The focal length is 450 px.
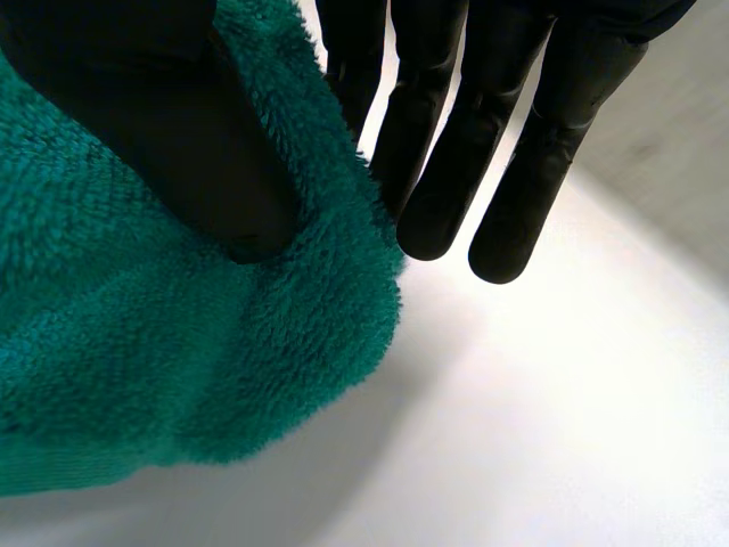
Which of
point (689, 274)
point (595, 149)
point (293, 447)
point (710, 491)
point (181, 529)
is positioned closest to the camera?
point (181, 529)

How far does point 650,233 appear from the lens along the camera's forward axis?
0.536 m

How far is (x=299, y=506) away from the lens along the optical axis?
6.02 inches

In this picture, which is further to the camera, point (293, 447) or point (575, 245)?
point (575, 245)

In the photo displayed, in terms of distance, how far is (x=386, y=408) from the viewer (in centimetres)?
19.0

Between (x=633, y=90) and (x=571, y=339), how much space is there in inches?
16.48

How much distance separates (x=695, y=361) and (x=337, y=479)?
1.055ft

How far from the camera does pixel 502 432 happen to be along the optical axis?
0.684ft

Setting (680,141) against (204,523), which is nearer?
(204,523)

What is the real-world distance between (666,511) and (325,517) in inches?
6.95

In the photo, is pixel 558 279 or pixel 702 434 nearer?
pixel 702 434

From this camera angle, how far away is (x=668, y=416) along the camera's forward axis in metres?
0.274

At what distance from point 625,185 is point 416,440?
537mm

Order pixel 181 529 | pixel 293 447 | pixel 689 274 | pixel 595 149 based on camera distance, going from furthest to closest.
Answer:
pixel 595 149 > pixel 689 274 > pixel 293 447 > pixel 181 529

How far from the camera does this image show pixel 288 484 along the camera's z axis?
0.154 metres

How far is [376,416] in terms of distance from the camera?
18.6cm

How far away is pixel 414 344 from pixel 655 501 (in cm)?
14.2

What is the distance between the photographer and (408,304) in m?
0.239

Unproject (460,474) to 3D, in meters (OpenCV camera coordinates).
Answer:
(0.041, 0.084, 0.184)

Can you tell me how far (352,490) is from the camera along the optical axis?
0.537 feet

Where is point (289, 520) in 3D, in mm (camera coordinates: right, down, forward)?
(-24, 84, 149)

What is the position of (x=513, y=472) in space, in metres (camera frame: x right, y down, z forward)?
(0.067, 0.089, 0.195)

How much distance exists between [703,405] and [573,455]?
155 mm
